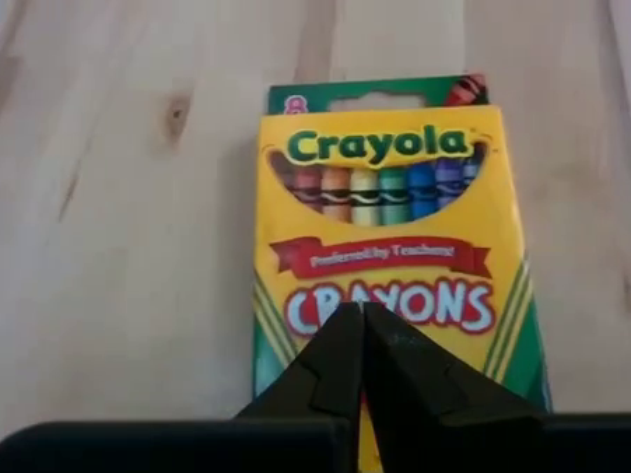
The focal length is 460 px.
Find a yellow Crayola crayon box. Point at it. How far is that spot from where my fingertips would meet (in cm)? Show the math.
Where the fingertips would meet: at (369, 326), depth ≈ 10.9 cm
Yellow Crayola crayon box: at (389, 228), depth ≈ 12.1 cm
Forward = object depth − fingertip depth = 12.1 − 10.9 = 1.2 cm
Right of the fingertips ≈ 0.6 cm
Down from the fingertips ≈ -2.4 cm
Total distance = √(forward² + right² + down²) = √(1.2² + 0.6² + (-2.4)²) = 2.7 cm
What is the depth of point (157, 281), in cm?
13.0
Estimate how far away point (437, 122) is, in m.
0.130
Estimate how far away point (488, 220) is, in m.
0.120
